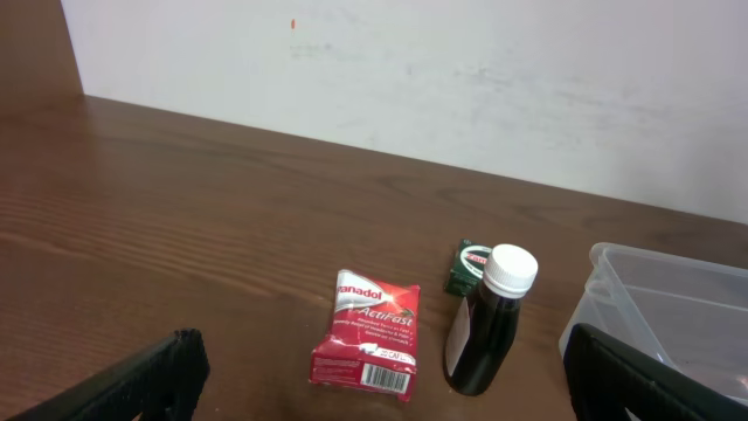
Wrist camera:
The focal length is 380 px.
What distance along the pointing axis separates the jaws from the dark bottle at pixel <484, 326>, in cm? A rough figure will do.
11 centimeters
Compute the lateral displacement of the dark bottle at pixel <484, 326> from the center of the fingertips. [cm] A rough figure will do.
Right: 7 centimeters
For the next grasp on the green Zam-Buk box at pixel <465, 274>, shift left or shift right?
Right
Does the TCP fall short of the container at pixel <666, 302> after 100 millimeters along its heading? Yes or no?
Yes
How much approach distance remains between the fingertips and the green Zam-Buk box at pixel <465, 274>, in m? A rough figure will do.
0.22 meters
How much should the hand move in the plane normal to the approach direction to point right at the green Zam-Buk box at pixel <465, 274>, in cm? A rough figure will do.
Right: 8 centimeters, down: 13 centimeters
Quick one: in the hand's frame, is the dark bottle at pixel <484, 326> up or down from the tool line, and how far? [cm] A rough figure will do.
Down: 10 centimeters
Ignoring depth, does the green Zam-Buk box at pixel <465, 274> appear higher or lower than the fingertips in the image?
Higher
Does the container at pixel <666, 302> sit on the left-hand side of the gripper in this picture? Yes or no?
No
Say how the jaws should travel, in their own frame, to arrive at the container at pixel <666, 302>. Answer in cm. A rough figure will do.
Right: 22 centimeters, down: 12 centimeters, forward: 16 centimeters
